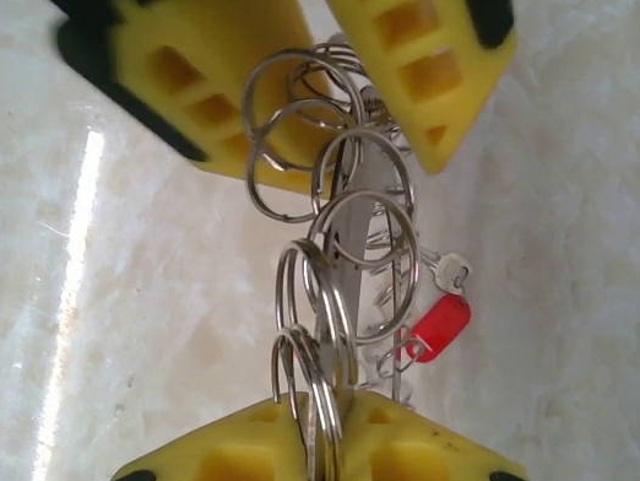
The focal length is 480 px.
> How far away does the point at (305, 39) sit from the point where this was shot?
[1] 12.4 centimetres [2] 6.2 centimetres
[1] 12.4 centimetres
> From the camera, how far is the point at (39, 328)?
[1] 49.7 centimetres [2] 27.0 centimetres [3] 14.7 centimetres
[2] 27.0 centimetres
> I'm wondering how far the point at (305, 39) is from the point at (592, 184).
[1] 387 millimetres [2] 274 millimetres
[2] 274 millimetres
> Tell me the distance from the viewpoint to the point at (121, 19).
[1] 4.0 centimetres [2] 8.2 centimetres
[2] 8.2 centimetres
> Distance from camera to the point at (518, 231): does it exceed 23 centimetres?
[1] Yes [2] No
[1] Yes
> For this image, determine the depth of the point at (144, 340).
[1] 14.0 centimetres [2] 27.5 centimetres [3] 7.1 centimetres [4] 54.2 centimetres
[2] 27.5 centimetres
